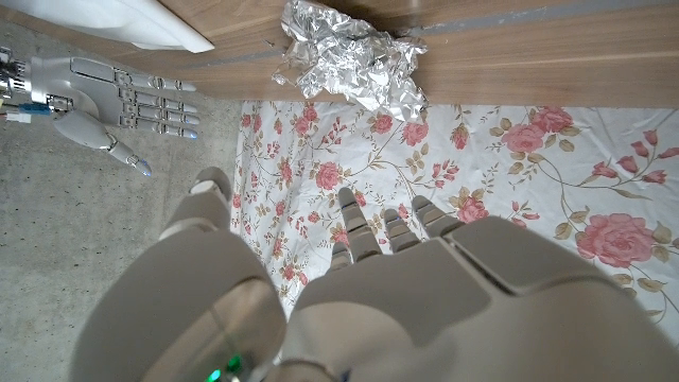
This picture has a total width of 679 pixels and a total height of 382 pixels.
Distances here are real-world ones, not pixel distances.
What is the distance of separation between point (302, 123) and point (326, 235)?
0.34m

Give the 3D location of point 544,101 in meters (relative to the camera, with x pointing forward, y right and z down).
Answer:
(0.409, 0.365, -0.152)

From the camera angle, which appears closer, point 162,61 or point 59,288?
point 162,61

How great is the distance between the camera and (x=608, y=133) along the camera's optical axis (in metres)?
0.38

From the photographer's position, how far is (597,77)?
0.32 metres

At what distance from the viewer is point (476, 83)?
1.302 feet

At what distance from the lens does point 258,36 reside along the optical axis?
0.39 metres

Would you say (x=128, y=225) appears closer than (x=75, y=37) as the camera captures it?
No

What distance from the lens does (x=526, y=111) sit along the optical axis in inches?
17.47

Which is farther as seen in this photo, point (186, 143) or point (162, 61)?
point (186, 143)

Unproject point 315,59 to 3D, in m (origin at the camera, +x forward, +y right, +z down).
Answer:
(0.250, -0.020, -0.133)

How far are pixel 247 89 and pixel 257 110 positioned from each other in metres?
0.16

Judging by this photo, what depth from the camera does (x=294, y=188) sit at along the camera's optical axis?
793mm

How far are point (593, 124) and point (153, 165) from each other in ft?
3.85

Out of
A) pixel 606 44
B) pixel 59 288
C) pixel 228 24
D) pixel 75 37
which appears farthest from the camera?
pixel 59 288

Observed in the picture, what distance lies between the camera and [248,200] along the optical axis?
0.95m

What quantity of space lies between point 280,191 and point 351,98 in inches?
18.12

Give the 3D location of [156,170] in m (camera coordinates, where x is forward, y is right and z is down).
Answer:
(0.858, -0.647, -0.087)

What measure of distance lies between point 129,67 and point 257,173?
0.48 metres

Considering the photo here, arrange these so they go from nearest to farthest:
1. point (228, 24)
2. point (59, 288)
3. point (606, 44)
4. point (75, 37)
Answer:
point (606, 44), point (228, 24), point (75, 37), point (59, 288)

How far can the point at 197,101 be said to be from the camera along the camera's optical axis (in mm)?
929

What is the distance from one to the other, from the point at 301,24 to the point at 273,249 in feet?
2.34

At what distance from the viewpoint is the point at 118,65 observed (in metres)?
0.74
